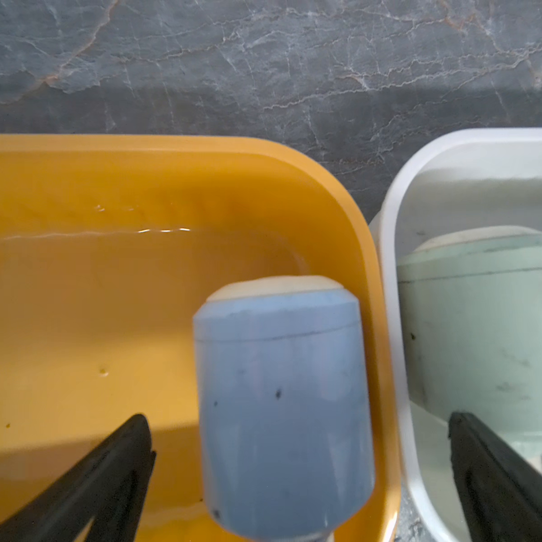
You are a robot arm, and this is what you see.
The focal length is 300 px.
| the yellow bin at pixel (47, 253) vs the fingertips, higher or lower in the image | higher |
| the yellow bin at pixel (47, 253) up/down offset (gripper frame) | up by 2.3 cm |
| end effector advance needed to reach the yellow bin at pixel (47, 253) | 7.6 cm |
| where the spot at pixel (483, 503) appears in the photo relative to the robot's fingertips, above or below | below |
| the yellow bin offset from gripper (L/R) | left by 12.6 cm |
